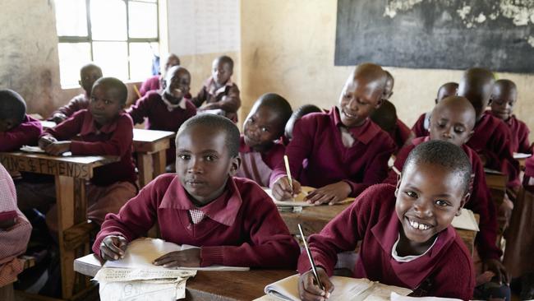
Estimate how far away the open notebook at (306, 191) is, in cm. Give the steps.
Opposite edges: (269, 197), (353, 197)
Real size ≈ 33.7 cm
Apparent size = 353 − 269 = 84 px
Focal length ≈ 490 px
Depth = focal length × real size ÷ apparent size = 490 × 33.7 ÷ 84 = 196.6 cm
